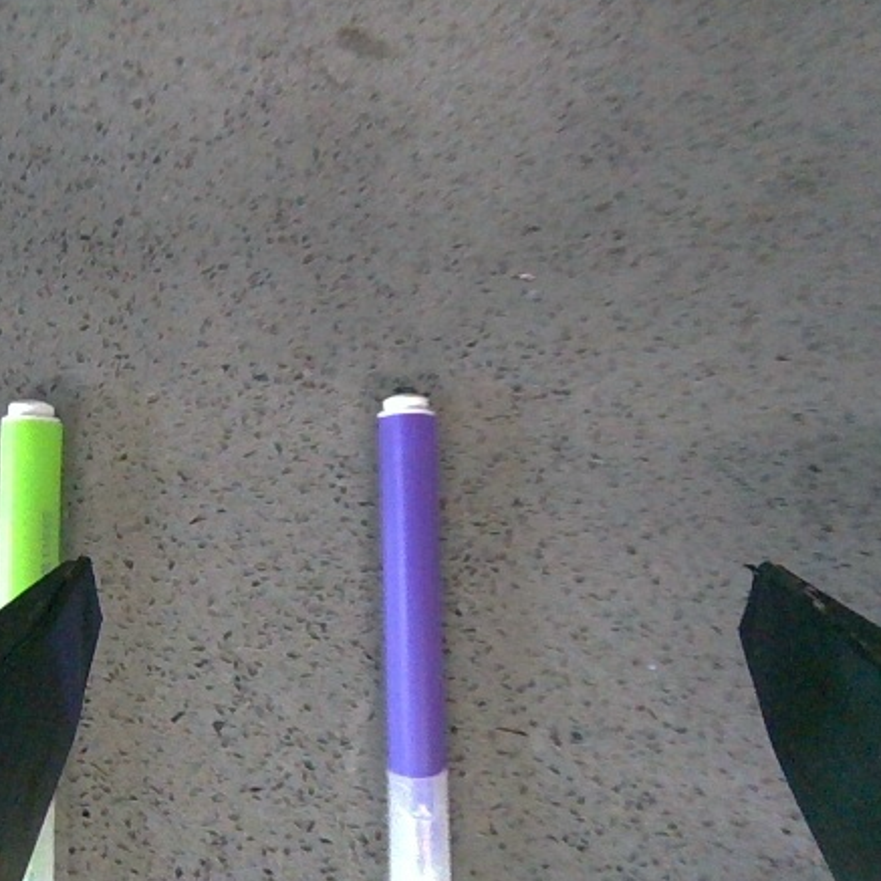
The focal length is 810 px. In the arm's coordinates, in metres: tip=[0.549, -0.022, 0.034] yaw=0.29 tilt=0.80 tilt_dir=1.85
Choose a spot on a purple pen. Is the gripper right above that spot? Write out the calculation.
Purple pen: pixel (410, 617)
Going straight down, the gripper lands at: (362, 621)
Error right in the image ≈ 0.012 m
Error up in the image ≈ 0.001 m
Image right, in the arm's axes = (cos(yaw), sin(yaw)) = (cos(0.29), sin(0.29)) = (0.958, 0.286)
Image up, in the arm's axes = (-sin(yaw), cos(yaw)) = (-0.286, 0.958)
Move = error right × image right + error up × image up = 0.012 × (0.958, 0.286) + 0.001 × (-0.286, 0.958) = (0.011, 0.004) m
Goal = tip + move = (0.549, -0.022) + (0.011, 0.004) = (0.560, -0.018) m
Distance to move = √(0.011² + 0.004²) = 0.012 m
Lined up (within 0.02 m)? 0.012 < 0.02, so yes
